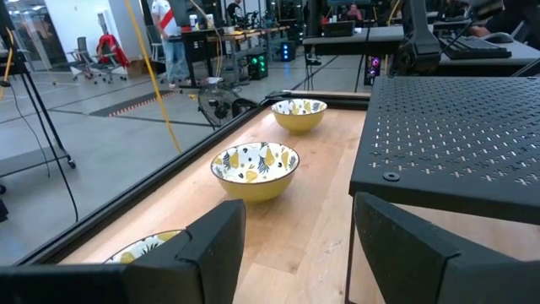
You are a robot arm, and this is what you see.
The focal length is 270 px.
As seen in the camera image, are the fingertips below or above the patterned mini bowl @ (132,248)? Above.
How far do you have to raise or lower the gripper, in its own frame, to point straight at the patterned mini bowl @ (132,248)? 0.115 m down.
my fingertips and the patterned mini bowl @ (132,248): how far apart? Approximately 0.215 m.
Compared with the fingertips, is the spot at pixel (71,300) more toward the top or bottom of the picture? Bottom.
